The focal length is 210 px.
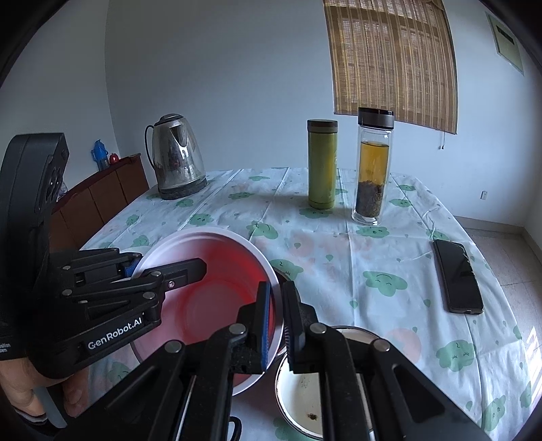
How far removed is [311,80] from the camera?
129.5cm

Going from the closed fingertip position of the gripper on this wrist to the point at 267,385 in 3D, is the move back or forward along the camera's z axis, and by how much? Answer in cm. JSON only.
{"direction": "forward", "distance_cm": 3.7}

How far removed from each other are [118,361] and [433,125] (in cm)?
218.6

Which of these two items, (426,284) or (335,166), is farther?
(335,166)

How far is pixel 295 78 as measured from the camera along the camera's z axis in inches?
51.43

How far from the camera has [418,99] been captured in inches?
45.02

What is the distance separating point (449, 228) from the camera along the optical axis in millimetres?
335

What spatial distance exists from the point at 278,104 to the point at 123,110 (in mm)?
1901

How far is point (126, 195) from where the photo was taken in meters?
1.901

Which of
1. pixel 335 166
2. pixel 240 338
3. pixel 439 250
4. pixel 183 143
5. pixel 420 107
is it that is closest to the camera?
pixel 240 338

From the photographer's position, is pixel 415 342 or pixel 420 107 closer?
pixel 415 342

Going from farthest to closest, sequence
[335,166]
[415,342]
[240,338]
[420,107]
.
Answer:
[420,107] > [335,166] > [415,342] > [240,338]

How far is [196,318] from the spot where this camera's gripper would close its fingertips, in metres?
0.085

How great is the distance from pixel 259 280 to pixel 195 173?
529mm

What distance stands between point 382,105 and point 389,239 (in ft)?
5.208

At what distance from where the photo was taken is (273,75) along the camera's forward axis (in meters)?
1.320

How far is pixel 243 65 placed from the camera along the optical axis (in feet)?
4.234

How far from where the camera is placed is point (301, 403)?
5.82 inches

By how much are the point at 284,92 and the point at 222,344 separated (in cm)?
177.2

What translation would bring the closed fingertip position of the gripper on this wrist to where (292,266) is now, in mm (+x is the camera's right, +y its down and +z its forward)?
(27, 11, 174)

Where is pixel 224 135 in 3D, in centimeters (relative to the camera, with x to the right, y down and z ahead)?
(-43.9, -88.9, 170.1)

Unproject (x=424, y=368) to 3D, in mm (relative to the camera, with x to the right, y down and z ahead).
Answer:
(167, 149, 146)

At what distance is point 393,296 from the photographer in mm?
237

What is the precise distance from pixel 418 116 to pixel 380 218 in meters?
1.632

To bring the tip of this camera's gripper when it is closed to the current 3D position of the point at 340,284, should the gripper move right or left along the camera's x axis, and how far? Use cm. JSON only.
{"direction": "right", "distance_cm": 9.0}

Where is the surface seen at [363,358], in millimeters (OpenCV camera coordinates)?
(36, 49, 66)

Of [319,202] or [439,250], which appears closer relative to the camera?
[439,250]
